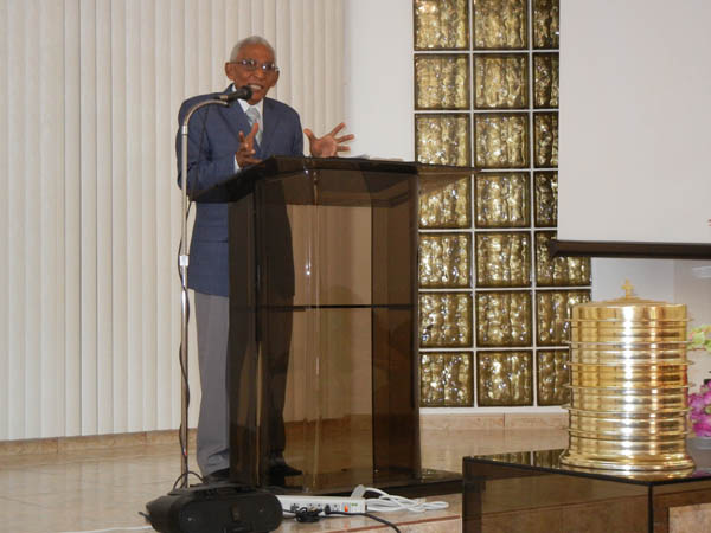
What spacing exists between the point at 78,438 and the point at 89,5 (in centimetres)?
212

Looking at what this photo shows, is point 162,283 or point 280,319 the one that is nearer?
point 280,319

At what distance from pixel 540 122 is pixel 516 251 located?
73cm

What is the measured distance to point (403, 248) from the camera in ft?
9.04

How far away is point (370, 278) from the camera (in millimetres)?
2693

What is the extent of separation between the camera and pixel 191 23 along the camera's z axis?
5.07 m

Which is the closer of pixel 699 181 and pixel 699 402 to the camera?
pixel 699 402

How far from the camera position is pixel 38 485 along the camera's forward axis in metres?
3.58

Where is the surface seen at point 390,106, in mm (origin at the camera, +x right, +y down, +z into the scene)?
(192, -880, 5422)

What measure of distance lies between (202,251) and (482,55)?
9.53 ft

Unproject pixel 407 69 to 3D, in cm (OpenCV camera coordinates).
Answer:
(28, -108, 544)

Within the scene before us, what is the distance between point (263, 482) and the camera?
8.52 feet

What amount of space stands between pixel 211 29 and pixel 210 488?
3.31m

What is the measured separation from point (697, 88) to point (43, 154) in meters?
3.27

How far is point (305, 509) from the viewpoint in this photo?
7.91 ft

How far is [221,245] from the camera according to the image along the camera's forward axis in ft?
10.0

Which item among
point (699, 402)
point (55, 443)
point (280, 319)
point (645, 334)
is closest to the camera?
point (645, 334)

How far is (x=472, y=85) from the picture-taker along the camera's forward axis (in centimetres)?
547

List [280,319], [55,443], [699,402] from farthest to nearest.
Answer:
[55,443] → [280,319] → [699,402]

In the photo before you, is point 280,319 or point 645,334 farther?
point 280,319

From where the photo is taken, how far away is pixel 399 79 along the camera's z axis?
543cm

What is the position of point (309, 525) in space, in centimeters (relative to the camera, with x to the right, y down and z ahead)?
(-11, 63, 240)

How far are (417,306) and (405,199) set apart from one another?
1.02ft
